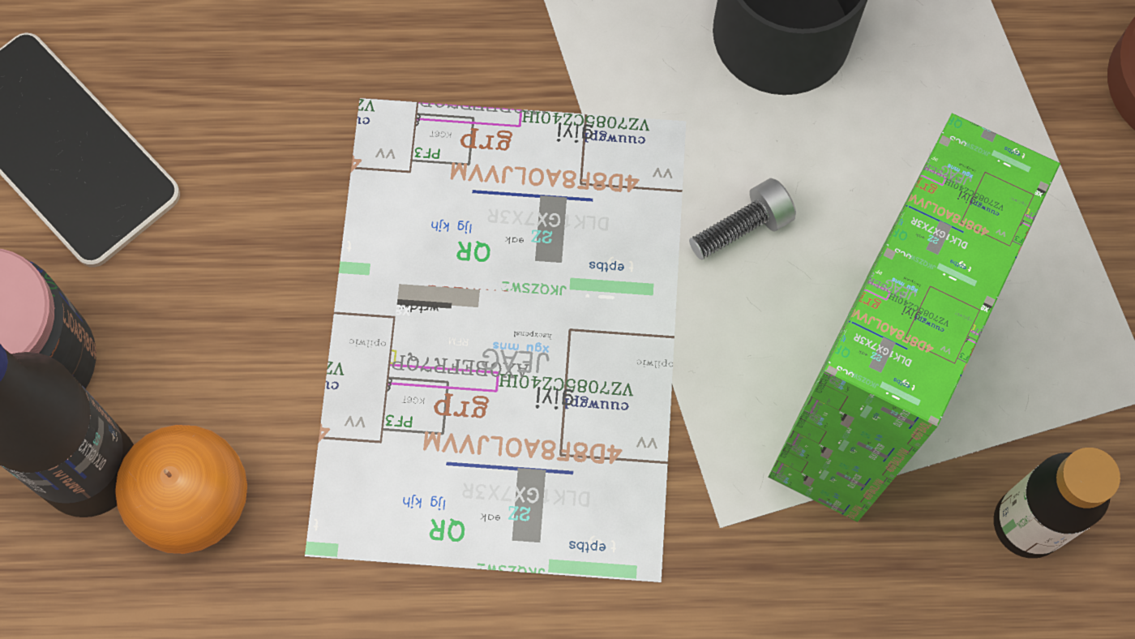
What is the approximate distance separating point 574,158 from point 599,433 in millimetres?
181

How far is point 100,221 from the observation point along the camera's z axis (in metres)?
1.077

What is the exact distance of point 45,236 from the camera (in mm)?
1083

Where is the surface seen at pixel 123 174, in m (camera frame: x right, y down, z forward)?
(-0.279, -0.091, 1.087)

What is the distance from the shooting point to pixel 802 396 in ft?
3.459

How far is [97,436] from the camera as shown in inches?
37.20

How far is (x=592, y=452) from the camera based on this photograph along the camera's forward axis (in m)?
1.041

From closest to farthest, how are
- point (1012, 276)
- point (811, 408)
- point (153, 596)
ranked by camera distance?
point (811, 408) → point (153, 596) → point (1012, 276)

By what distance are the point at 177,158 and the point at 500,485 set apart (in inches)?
11.66

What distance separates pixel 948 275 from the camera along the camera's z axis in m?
0.841

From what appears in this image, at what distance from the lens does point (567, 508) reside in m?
1.031

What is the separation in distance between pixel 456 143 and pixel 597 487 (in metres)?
0.240

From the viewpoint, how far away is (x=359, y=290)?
1072mm

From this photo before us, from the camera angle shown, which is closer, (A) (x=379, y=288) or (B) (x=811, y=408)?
(B) (x=811, y=408)

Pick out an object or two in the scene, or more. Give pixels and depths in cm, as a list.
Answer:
- phone [74, 156]: 109.1 cm
- bolt [760, 212]: 107.0 cm

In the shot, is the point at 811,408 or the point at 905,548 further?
the point at 905,548

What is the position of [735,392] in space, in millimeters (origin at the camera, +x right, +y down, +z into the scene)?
(102, 44, 1055)

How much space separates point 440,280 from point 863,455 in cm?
30.1
